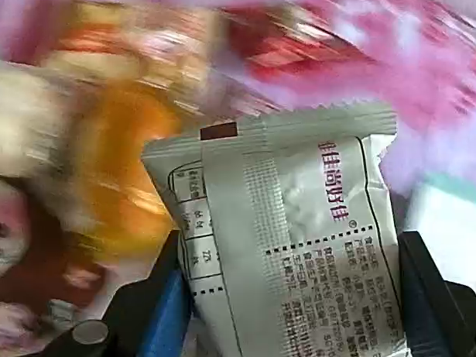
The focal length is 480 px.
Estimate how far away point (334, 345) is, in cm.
9.8
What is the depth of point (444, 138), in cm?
32.3
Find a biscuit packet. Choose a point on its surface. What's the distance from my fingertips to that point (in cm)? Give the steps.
Where the fingertips would meet: pixel (289, 245), depth ~ 13.1 cm
Biscuit packet: pixel (293, 271), depth ~ 10.1 cm
Forward = object depth - fingertip depth = 10.1 - 13.1 = -3.0 cm
Right of the fingertips ~ 0.1 cm
Down from the fingertips ~ -0.2 cm
Total distance = sqrt(forward**2 + right**2 + down**2) = sqrt((-3.0)**2 + 0.1**2 + (-0.2)**2) = 3.0 cm
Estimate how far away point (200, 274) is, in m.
0.100
